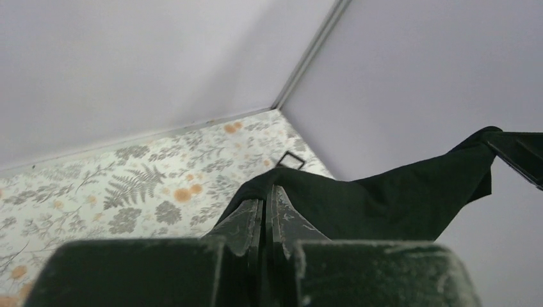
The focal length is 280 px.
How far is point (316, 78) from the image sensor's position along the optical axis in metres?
0.940

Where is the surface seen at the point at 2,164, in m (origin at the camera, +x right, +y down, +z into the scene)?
(-0.535, 0.015, 0.541)

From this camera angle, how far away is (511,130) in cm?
62.4

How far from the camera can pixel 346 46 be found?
0.833 metres

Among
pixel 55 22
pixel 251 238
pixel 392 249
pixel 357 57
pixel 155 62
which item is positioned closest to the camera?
pixel 392 249

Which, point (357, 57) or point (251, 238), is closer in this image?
point (251, 238)

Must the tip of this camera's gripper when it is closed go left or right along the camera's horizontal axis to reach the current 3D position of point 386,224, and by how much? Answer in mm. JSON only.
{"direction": "right", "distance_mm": 117}

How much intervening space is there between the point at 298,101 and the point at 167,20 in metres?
0.585

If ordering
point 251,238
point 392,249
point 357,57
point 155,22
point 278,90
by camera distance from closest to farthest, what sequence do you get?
point 392,249 < point 251,238 < point 155,22 < point 357,57 < point 278,90

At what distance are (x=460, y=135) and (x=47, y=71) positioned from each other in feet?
2.930

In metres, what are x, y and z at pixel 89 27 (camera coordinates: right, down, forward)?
(-0.297, -0.209, 0.441)

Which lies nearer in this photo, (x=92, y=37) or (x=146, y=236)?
(x=92, y=37)

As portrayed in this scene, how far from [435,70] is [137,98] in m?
0.731

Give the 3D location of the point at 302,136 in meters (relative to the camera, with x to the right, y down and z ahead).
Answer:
(0.111, -0.075, 1.037)

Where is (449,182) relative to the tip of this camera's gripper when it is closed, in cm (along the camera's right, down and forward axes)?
(21.5, 1.3, 17.9)

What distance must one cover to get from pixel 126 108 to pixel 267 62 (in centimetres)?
41.4

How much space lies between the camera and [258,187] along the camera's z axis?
0.437 feet

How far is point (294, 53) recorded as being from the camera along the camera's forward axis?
87.4 centimetres

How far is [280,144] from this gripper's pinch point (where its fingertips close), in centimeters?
81.1

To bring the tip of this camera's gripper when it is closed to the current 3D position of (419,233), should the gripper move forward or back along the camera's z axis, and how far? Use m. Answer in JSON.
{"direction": "forward", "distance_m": 0.149}

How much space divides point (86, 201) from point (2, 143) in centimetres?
17.6

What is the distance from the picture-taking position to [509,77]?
601 millimetres

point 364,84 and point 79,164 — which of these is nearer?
point 79,164

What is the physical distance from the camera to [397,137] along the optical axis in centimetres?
80.7

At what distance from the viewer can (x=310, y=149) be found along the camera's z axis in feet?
3.328

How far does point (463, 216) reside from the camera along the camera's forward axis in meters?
0.743

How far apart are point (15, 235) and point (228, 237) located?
634 mm
